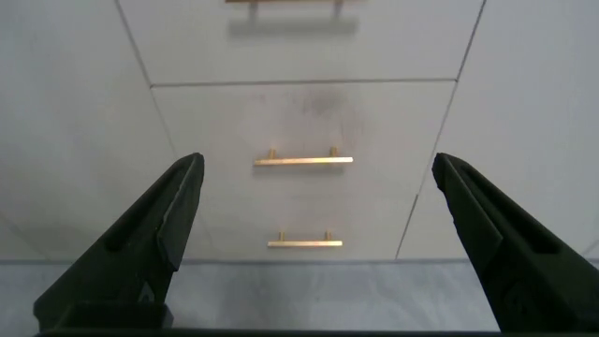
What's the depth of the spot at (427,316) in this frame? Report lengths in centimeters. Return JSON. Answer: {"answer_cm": 72.5}
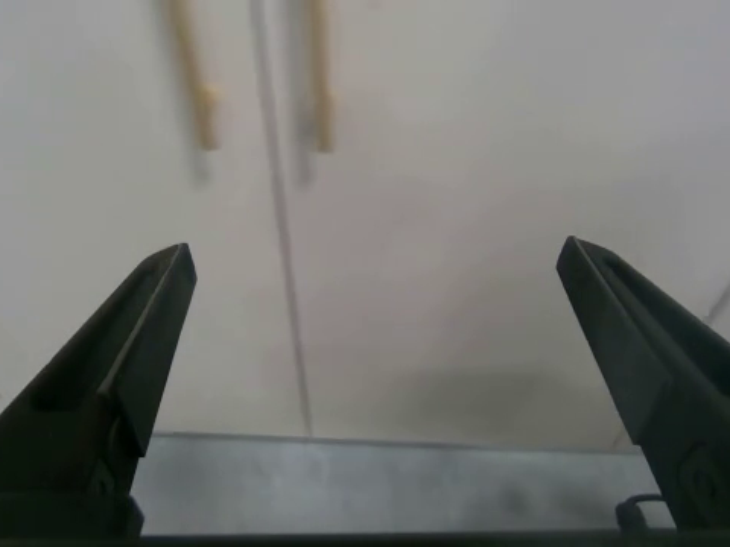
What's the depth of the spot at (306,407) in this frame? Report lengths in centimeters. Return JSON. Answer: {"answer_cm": 61.4}
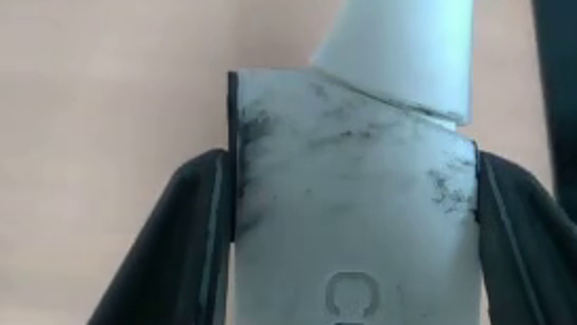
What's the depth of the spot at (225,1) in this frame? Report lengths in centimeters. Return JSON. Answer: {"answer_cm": 50.5}
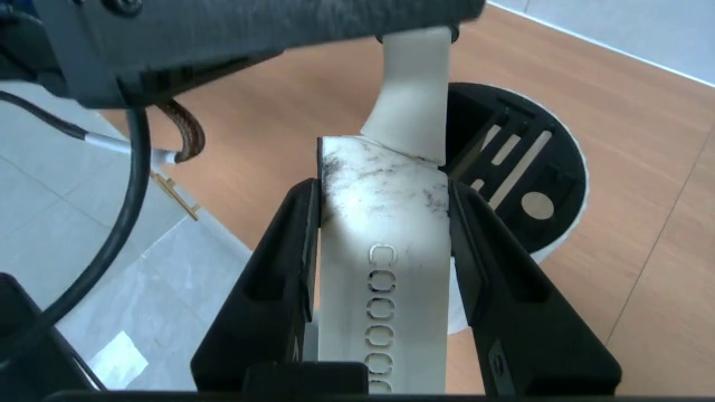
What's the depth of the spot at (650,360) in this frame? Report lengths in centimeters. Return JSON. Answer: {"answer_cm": 36.4}
